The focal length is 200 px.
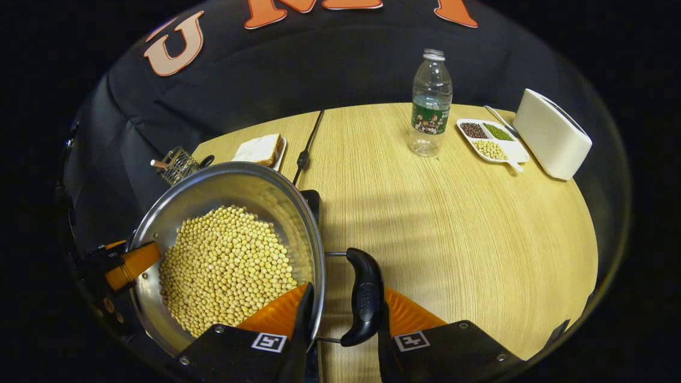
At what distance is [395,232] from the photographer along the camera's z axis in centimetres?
27.9

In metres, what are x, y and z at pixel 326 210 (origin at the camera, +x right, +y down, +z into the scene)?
(-0.022, 0.034, 0.325)

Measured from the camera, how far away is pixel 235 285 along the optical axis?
174mm

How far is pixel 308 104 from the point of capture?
0.55m

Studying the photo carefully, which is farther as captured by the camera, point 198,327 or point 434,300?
point 434,300

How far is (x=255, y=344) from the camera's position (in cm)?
5.5

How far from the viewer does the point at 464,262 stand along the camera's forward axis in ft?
0.75

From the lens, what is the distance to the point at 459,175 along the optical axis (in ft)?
1.07

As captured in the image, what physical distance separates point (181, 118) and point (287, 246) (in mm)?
686

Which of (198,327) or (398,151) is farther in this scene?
(398,151)

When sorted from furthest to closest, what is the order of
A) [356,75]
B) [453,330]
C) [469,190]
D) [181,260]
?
[356,75] → [469,190] → [181,260] → [453,330]

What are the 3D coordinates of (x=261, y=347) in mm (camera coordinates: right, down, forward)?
(-35, 75, 54)

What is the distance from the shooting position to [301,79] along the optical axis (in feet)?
1.57

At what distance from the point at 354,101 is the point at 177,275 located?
2.100 ft

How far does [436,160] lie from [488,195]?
12.8 centimetres

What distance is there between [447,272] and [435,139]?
25.5 cm

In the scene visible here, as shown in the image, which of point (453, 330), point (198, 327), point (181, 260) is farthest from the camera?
point (181, 260)

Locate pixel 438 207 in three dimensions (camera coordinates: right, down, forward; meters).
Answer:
(0.159, 0.025, 0.293)

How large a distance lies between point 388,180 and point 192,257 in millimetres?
340

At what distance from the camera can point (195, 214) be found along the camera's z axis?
225mm

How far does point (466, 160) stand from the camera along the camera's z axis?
34.6 centimetres

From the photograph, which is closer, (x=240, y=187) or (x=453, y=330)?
(x=453, y=330)

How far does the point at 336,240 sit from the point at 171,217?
25.5cm
